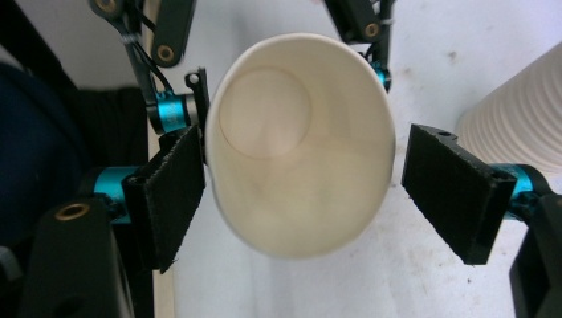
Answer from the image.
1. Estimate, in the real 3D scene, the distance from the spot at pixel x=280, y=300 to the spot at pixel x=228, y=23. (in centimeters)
23.3 cm
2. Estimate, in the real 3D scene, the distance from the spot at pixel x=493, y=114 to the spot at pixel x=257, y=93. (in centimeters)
16.6 cm
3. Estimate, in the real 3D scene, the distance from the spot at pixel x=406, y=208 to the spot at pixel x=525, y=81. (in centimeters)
10.8 cm
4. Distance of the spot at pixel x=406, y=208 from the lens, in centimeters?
21.3 cm
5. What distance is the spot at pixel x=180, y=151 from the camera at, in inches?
3.5 in
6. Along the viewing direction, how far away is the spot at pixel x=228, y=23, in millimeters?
261 mm
